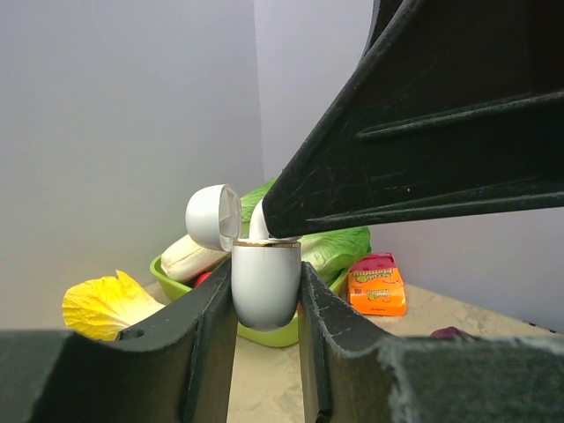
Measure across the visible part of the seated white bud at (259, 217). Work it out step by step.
Real size ≈ 1.3 cm
Opposite edges: (259, 201), (259, 240)
Apparent size = 240 - 201 = 39 px
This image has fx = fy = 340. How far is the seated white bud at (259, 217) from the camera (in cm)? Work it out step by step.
Distance from the camera = focal length * real size / apparent size = 340 * 1.3 / 39 = 11.3 cm
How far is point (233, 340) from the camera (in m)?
0.120
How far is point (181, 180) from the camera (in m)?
0.756
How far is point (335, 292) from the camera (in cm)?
59.5
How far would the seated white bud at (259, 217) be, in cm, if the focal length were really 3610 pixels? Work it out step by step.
Distance from the camera = focal length * real size / apparent size = 3610 * 1.3 / 39 = 120.3 cm
